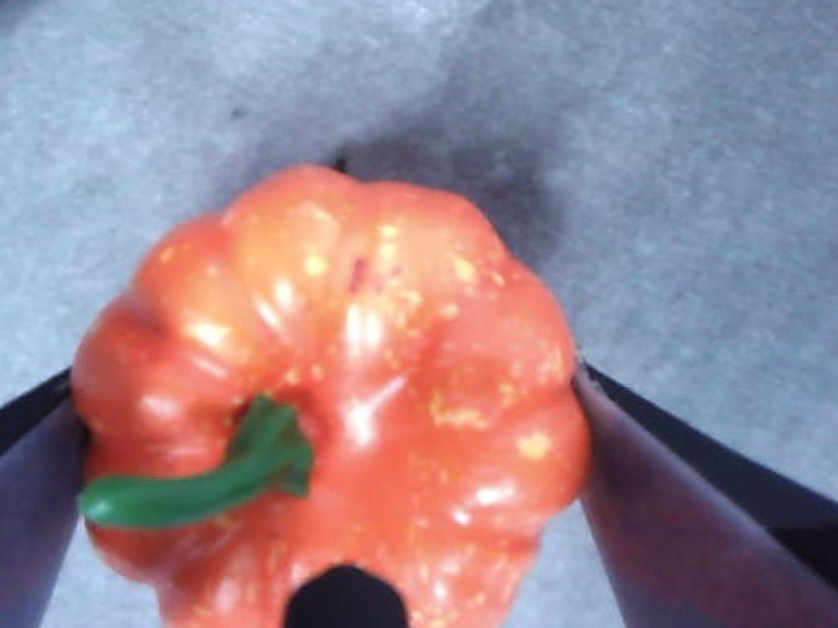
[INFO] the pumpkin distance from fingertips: 3 centimetres.
